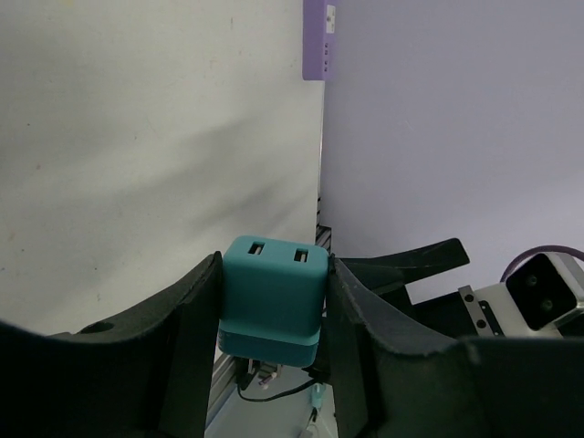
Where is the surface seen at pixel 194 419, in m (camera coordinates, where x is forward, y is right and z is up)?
(0.102, -0.028, -0.057)

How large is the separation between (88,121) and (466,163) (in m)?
0.582

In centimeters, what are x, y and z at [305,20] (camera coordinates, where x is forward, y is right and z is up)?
(47.3, 1.9, 26.8)

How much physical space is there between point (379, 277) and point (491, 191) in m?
0.474

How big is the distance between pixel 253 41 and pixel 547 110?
0.460 m

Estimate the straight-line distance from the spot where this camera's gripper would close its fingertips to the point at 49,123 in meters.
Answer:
0.161

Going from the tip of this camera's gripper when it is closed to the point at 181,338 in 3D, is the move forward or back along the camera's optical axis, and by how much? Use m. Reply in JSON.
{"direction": "back", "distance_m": 0.060}

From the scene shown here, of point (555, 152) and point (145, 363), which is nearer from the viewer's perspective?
point (145, 363)

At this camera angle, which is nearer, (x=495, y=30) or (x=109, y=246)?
(x=109, y=246)

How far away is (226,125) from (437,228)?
480 millimetres

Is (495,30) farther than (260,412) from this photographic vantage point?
No

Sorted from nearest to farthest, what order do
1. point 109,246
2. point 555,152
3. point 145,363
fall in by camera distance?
point 145,363, point 109,246, point 555,152

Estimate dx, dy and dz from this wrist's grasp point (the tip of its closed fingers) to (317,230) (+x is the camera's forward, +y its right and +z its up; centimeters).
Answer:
(62.9, 6.3, -0.2)

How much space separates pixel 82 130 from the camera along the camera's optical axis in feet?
0.730

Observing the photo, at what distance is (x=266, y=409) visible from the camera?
2.122 feet

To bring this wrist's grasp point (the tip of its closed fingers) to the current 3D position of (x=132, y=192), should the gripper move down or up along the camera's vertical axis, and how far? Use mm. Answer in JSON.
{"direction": "up", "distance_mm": 40}

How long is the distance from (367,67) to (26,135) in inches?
21.98

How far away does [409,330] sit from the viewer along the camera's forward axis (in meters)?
0.076

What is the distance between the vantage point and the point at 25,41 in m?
0.184

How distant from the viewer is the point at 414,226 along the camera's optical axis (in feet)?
2.289

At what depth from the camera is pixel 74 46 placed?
0.682ft

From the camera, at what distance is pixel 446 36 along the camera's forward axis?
0.555m

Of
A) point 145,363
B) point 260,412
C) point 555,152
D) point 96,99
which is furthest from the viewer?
point 260,412

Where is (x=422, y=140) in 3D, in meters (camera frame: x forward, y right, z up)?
(0.629, 0.234, 0.144)

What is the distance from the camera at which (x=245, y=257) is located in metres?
0.130

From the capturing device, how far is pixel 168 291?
10.2cm

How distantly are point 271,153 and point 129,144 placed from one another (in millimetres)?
231
